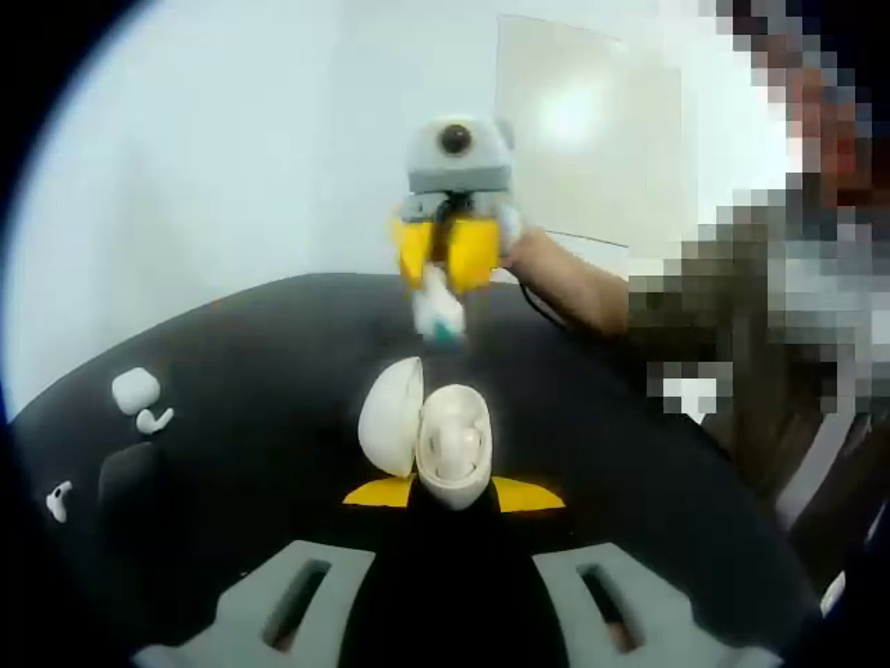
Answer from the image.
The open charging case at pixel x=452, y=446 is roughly 5 centimeters across.
